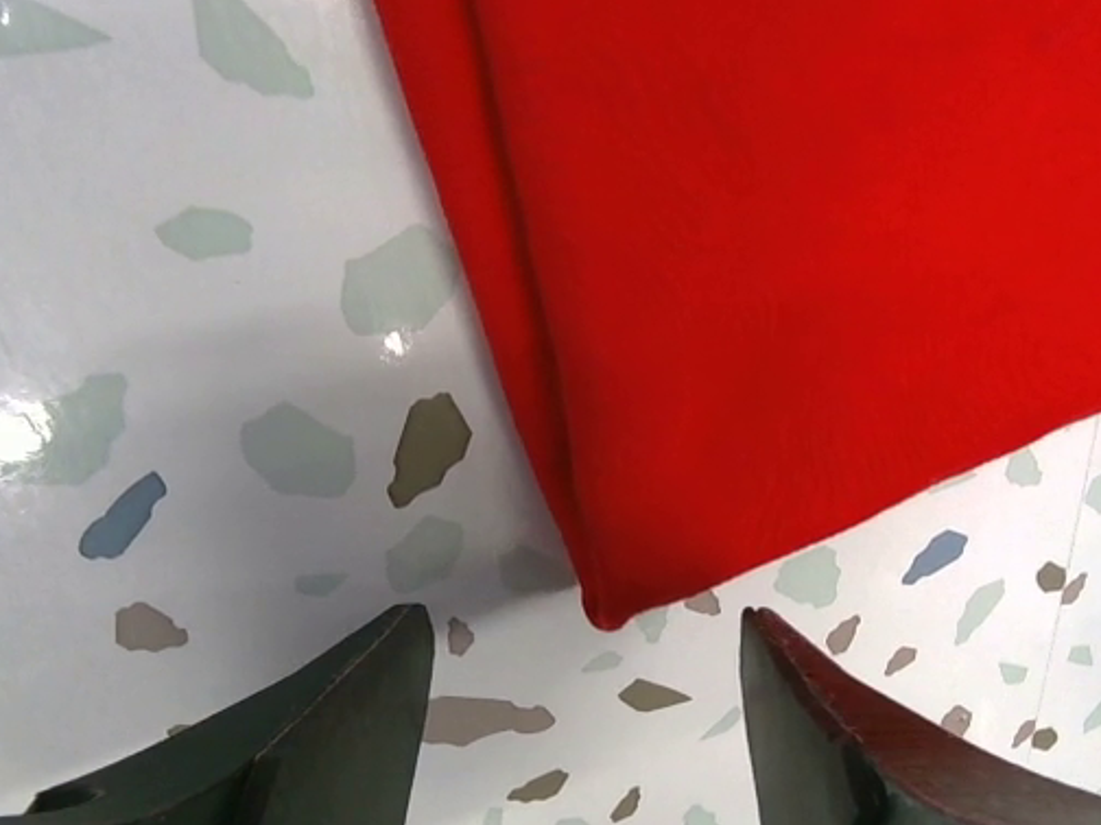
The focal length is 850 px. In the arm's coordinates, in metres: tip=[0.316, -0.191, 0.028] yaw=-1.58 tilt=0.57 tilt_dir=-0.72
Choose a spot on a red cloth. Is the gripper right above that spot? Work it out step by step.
Red cloth: pixel (822, 225)
Spot straight below the gripper: (551, 576)
Offset right in the image ≈ 0.048 m
Offset up in the image ≈ 0.064 m
Image right, in the arm's axes = (cos(yaw), sin(yaw)) = (cos(-1.58), sin(-1.58)) = (-0.009, -1.000)
Image up, in the arm's axes = (-sin(yaw), cos(yaw)) = (1.000, -0.009)
Move = offset right * image right + offset up * image up = 0.048 * (-0.009, -1.000) + 0.064 * (1.000, -0.009) = (0.064, -0.049) m
New position = tip + move = (0.316, -0.191) + (0.064, -0.049) = (0.380, -0.240) m
Length of the move = sqrt(0.064^2 + (-0.049)^2) = 0.081 m
Lined up (within 0.02 m)? 0.081 >= 0.02, so no
